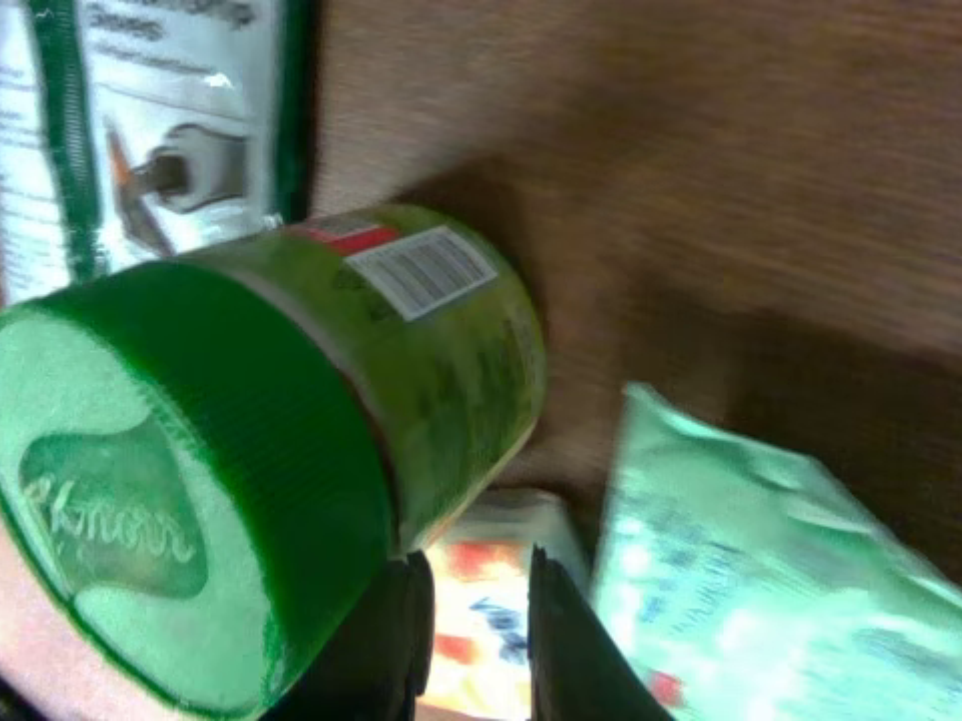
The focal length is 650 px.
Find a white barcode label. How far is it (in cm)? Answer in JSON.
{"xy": [423, 269], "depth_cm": 11.7}
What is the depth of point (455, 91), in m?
0.133
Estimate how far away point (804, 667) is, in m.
0.098
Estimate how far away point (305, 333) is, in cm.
9.2
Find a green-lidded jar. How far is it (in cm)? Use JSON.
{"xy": [251, 407], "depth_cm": 8.1}
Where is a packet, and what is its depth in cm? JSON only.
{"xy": [776, 613], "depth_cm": 9.8}
